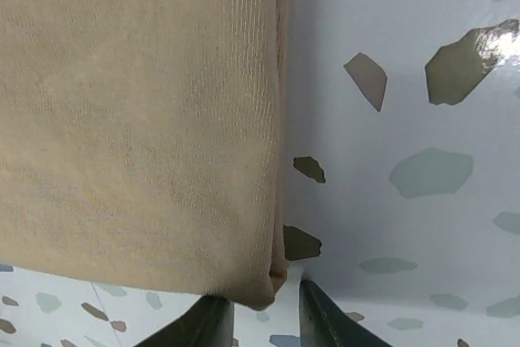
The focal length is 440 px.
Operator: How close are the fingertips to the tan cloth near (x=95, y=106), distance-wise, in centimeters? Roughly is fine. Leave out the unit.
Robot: 8
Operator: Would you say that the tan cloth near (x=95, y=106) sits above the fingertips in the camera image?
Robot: yes
